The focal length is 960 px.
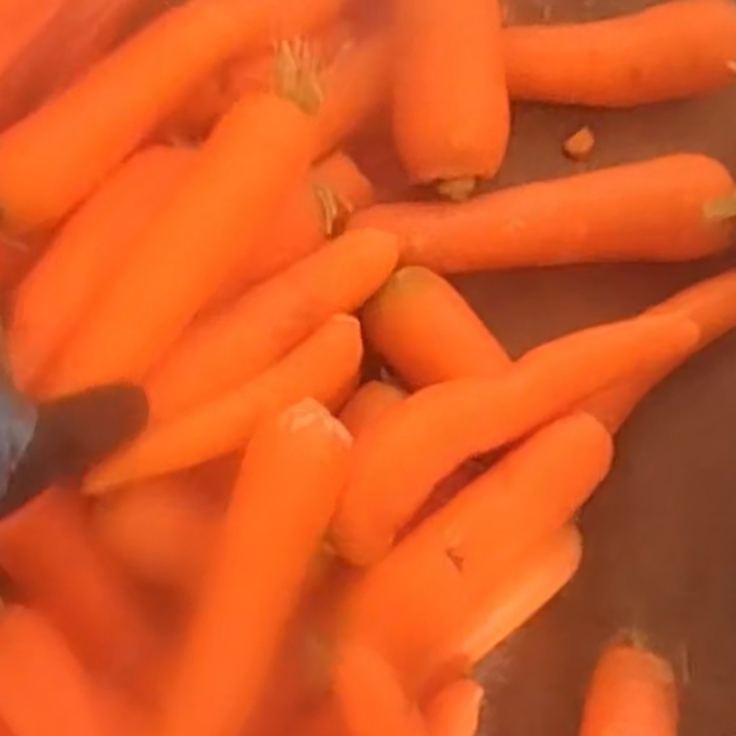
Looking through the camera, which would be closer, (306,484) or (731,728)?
(306,484)

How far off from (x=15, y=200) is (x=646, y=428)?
0.349m

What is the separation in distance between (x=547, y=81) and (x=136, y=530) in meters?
0.348

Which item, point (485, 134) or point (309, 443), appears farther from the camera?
point (485, 134)

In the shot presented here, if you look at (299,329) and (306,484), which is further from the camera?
(299,329)

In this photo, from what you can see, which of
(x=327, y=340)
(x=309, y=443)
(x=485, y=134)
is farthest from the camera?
(x=485, y=134)

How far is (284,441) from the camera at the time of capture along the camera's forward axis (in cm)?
42.0

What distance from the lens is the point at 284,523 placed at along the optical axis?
0.420 m

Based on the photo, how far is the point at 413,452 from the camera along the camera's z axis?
17.51 inches

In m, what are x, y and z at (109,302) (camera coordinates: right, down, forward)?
(-0.120, -0.030, 0.446)

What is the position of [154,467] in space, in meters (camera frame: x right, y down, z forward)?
(-0.095, 0.044, 0.429)

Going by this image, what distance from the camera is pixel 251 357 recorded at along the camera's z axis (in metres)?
0.459

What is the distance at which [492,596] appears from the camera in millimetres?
459

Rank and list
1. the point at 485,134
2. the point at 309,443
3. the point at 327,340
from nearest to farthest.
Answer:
the point at 309,443 → the point at 327,340 → the point at 485,134

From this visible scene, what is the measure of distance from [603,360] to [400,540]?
0.133 metres

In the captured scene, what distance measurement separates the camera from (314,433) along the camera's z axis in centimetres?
42.1

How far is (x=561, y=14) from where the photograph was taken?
0.636 meters

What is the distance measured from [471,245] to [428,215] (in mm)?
30

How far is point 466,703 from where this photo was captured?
1.527ft

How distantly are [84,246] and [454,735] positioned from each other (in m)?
0.288

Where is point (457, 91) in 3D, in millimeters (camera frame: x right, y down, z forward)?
(49, -150, 515)

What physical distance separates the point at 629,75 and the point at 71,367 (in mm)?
361

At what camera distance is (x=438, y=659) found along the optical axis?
0.462 metres
